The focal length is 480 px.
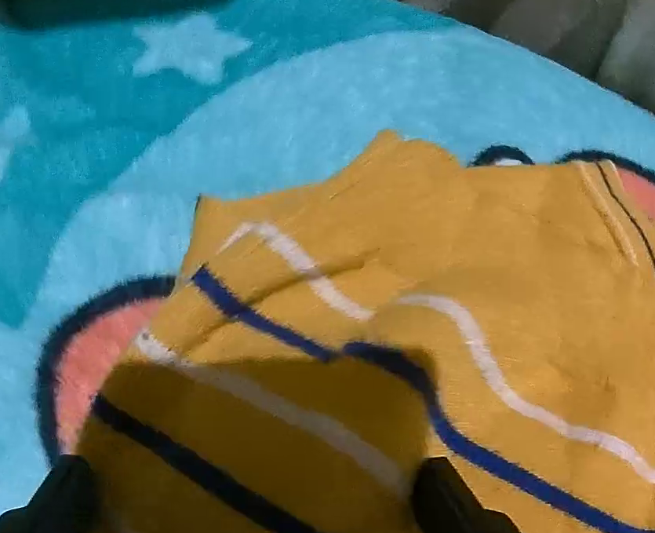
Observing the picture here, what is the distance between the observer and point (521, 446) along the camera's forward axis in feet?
0.405

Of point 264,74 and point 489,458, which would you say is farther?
point 264,74

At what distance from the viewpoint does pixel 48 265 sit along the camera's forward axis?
170 millimetres

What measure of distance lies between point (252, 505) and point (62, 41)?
0.861 ft

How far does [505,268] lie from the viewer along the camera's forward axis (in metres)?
0.146

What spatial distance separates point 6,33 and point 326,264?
26.5 cm

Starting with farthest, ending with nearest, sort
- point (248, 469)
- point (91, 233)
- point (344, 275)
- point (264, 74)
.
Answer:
point (264, 74) > point (91, 233) > point (344, 275) > point (248, 469)

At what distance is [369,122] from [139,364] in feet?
0.470

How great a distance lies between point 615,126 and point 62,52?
30.8 cm

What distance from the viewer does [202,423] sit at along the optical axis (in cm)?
12.0

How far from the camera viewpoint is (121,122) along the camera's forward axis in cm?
20.3

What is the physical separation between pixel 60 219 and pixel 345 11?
0.186m

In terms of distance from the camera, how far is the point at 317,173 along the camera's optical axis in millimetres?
195

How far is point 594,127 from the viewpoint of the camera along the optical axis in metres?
0.226

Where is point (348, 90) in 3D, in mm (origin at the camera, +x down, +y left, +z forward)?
(-83, -12, 218)

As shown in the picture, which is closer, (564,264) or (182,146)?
(564,264)

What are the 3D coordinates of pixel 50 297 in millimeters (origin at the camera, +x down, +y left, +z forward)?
(10, 106, 164)

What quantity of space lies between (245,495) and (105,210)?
12.9cm

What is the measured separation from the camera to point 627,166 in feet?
0.710

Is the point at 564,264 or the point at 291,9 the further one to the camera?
the point at 291,9

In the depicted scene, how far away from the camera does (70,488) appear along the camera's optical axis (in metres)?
0.090

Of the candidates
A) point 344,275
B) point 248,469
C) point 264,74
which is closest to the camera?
point 248,469

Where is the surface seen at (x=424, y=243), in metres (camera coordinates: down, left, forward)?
(-0.007, -0.030, 0.148)
